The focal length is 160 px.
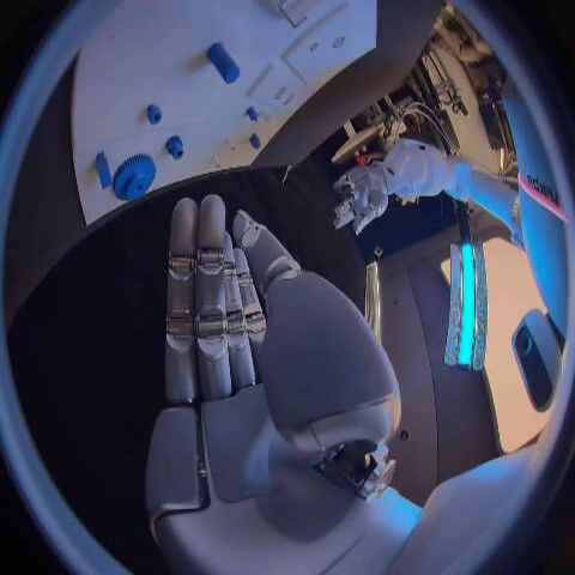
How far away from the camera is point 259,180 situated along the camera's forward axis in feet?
3.51

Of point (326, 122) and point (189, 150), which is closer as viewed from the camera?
point (189, 150)

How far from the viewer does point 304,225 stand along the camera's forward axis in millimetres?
1400

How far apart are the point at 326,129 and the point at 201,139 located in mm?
512

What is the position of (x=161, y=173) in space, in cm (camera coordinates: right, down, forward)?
(-17.8, -13.4, 17.5)

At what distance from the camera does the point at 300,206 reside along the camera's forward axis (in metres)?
1.42

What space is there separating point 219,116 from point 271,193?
1041 millimetres

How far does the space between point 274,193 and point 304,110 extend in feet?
3.03

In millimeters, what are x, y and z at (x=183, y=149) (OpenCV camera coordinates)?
(-141, -158, 174)

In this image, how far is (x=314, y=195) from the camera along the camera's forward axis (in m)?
1.71

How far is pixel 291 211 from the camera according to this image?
129.2 centimetres

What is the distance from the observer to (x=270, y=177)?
3.840ft

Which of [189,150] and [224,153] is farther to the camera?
[224,153]

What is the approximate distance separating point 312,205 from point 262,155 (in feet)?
4.37

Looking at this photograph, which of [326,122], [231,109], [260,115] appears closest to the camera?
[231,109]

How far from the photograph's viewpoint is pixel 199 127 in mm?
162

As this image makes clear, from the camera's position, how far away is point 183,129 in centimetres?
14.5
